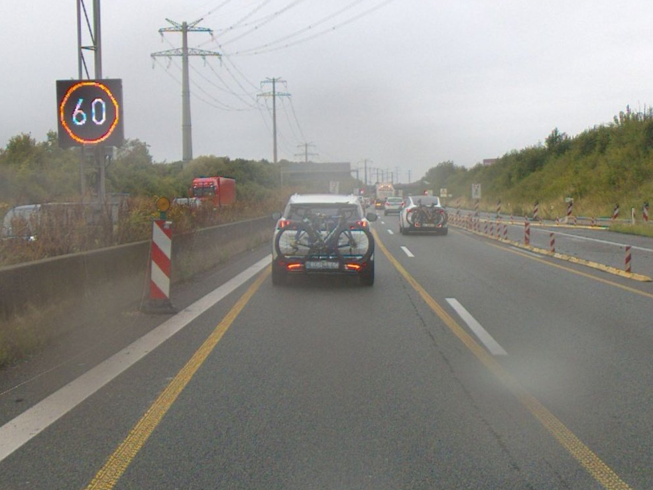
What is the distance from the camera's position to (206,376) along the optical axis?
30.7ft

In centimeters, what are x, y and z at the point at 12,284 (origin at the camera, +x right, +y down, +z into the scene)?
(-300, 35, 1034)

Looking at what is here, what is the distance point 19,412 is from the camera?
7.75m

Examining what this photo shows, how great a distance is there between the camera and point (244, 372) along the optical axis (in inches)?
374

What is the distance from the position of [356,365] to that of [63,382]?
2.69m

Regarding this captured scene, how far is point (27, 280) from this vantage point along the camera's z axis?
10877 millimetres

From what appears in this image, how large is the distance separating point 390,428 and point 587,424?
140 cm

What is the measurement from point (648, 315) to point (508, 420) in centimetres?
727

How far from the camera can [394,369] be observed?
9.69m

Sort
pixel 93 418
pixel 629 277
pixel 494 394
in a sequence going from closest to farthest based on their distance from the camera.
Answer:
pixel 93 418 < pixel 494 394 < pixel 629 277

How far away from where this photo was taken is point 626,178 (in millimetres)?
78556

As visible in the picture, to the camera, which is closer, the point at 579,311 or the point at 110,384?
the point at 110,384

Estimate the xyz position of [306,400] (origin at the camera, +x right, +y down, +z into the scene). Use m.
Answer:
(-0.15, 1.14, 8.32)

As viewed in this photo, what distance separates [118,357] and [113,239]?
6.63 m

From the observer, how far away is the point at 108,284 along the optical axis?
1403 cm

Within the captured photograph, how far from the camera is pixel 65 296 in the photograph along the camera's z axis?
1214 cm

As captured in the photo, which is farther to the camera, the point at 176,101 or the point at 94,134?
the point at 94,134

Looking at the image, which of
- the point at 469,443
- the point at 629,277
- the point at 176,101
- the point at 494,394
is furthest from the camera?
the point at 629,277

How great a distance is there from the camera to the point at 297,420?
7.58m

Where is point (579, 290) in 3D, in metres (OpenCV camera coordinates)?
(4.26, 0.73, 18.05)

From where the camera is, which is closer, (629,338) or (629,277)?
(629,338)

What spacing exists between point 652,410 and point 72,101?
1313cm

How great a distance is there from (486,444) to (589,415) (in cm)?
131
